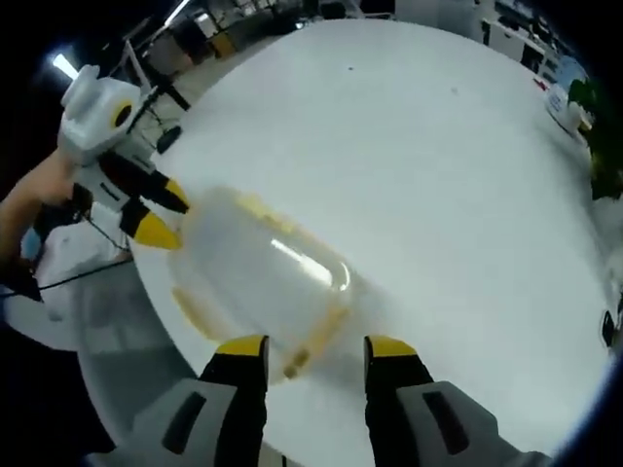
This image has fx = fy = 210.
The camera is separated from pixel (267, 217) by 24.3 cm.
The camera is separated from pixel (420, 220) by 19.1 cm.
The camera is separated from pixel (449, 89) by 23.4 cm.
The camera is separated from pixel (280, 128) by 29.2 cm.
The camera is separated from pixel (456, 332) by 14.6 cm.
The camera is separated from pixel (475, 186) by 18.0 cm.
